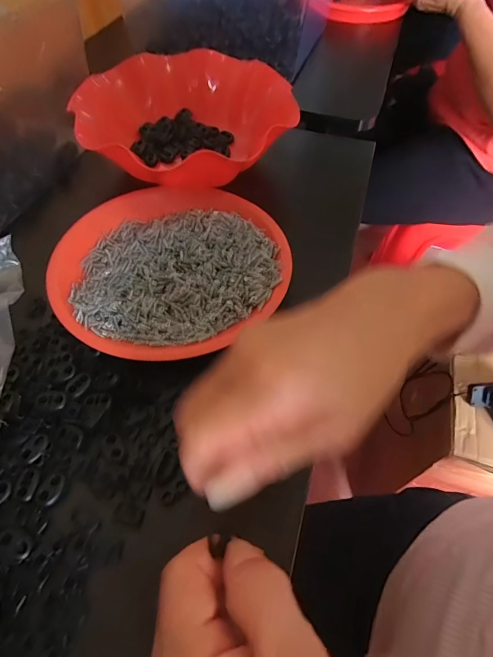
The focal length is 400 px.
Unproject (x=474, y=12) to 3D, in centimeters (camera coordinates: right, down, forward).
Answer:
(36.4, -50.5, 63.2)

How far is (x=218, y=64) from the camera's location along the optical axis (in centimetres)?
47.3

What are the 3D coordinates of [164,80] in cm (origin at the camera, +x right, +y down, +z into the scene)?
(-9.8, -29.8, 47.5)

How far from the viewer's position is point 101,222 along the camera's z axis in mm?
368

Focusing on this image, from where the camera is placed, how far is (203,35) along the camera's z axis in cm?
60.2

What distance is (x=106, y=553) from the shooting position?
0.227 m

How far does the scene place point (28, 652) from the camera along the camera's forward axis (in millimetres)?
196

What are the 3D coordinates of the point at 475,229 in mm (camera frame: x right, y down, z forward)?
(498, -214, 860)

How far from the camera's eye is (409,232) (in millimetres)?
889

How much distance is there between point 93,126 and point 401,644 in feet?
1.705

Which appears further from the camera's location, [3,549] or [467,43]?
[467,43]

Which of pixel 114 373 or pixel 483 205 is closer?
pixel 114 373

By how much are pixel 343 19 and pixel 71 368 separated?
0.806 metres

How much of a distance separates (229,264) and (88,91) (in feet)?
0.859

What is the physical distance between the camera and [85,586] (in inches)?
8.54

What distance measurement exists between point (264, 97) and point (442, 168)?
1.667ft

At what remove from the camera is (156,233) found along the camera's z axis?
356 mm

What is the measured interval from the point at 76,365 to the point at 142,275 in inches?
3.67

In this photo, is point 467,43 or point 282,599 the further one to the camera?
point 467,43

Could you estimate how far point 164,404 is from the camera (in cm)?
27.8

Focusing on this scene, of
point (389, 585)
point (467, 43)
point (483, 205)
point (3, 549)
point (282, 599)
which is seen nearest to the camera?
point (282, 599)

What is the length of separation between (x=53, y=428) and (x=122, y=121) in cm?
35.9

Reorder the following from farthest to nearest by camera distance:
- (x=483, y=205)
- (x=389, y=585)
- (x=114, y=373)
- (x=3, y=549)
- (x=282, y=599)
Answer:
(x=483, y=205)
(x=389, y=585)
(x=114, y=373)
(x=3, y=549)
(x=282, y=599)
